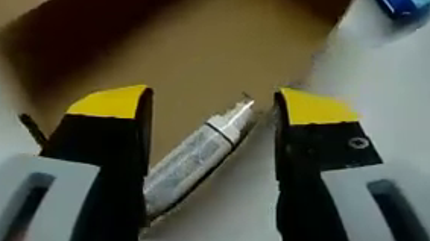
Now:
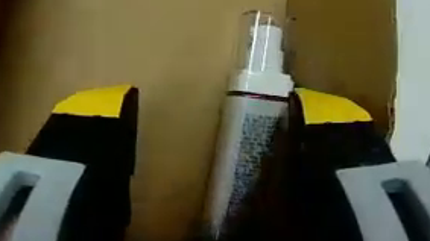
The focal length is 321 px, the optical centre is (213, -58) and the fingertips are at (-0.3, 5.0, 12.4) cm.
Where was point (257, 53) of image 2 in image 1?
[233, 114]
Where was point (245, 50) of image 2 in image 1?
[228, 109]
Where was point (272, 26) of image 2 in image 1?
[249, 107]
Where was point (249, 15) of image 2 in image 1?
[242, 99]
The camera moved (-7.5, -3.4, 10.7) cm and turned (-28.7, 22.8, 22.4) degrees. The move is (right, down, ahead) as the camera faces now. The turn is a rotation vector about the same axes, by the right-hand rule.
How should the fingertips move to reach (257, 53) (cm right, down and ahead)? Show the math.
In image 1: (233, 114)
Lens distortion: too large to triangulate
Depth by eye ~ 13.8 cm
Right of the camera ~ 2.0 cm
Down from the camera ~ 5.0 cm
Offset = (right, down, depth) - fingertips = (2.0, 5.0, 13.8) - (-0.3, 5.0, 12.4) = (2.3, 0.0, 1.4) cm
Between the fingers? maybe
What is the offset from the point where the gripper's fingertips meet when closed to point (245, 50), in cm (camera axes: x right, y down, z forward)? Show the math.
In image 1: (228, 109)
Lens distortion: too large to triangulate
Depth by eye ~ 14.3 cm
Right of the camera ~ 1.5 cm
Down from the camera ~ 5.0 cm
Offset = (right, down, depth) - fingertips = (1.5, 5.0, 14.3) - (-0.3, 5.0, 12.4) = (1.8, 0.0, 1.9) cm
Between the fingers? no
